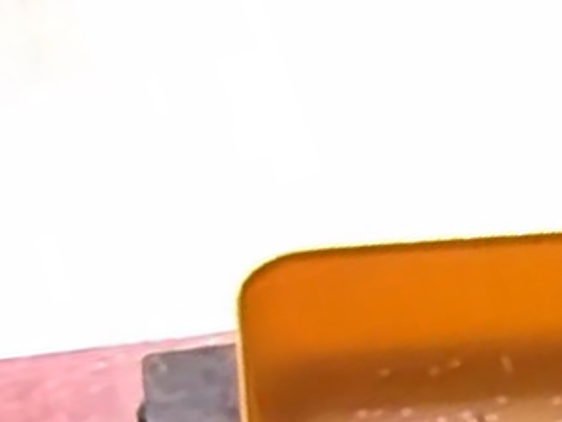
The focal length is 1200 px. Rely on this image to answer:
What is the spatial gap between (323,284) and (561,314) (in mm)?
105

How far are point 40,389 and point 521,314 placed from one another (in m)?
1.253

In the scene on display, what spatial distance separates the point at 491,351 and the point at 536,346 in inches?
0.77

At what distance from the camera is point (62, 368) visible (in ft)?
5.672

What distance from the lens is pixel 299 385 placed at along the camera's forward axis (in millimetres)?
511

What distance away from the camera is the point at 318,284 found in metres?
0.498

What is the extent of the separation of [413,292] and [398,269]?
0.014 meters

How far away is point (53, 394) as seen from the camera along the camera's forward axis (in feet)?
5.395

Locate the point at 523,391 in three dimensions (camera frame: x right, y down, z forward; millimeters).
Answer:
(107, 79, 524)

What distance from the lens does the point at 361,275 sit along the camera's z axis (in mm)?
500

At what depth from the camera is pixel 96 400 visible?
168.3 centimetres

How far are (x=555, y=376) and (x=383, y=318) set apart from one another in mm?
82

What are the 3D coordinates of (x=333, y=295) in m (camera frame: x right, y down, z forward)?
(0.022, 0.036, 0.503)

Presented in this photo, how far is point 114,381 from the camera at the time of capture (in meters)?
1.684

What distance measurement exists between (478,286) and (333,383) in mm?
75

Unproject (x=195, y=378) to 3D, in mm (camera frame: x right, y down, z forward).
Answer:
(-37, 72, 516)

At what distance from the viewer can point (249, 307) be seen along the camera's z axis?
19.67 inches

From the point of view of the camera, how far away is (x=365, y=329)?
20.24 inches
